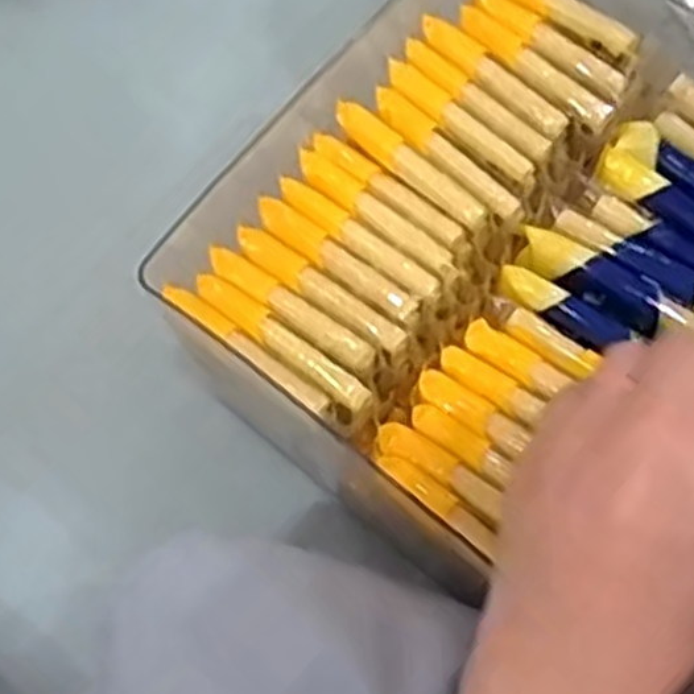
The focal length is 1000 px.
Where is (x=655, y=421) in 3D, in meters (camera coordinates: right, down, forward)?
(0.095, 0.023, 0.315)

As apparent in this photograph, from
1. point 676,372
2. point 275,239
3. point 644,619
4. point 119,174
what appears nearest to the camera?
point 644,619

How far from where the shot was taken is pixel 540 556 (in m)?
0.299

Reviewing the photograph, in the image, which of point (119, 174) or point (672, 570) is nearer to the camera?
point (672, 570)

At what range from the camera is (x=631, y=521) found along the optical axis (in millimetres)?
300

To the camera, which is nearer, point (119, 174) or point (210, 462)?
point (210, 462)

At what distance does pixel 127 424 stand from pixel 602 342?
0.906 ft

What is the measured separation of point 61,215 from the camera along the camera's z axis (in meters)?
0.618

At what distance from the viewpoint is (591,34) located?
0.490 metres

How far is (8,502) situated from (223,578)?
203mm

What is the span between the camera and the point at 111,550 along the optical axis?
545mm

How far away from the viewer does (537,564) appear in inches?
11.76

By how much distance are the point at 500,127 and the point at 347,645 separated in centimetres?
24.8

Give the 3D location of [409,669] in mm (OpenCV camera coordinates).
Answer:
(24, 124, 385)

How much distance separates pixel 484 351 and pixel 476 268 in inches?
1.51

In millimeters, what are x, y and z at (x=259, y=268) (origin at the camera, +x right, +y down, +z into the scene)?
(-39, -35, 447)

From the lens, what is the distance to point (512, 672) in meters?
0.283

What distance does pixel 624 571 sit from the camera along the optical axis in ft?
0.961

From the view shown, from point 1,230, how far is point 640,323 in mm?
388

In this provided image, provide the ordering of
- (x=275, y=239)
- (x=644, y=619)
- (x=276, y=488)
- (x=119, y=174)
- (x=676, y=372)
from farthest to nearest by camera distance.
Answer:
(x=119, y=174) > (x=276, y=488) > (x=275, y=239) > (x=676, y=372) > (x=644, y=619)

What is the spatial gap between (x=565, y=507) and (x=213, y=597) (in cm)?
15.7

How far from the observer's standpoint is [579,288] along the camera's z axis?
0.449 m

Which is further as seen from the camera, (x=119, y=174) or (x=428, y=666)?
(x=119, y=174)
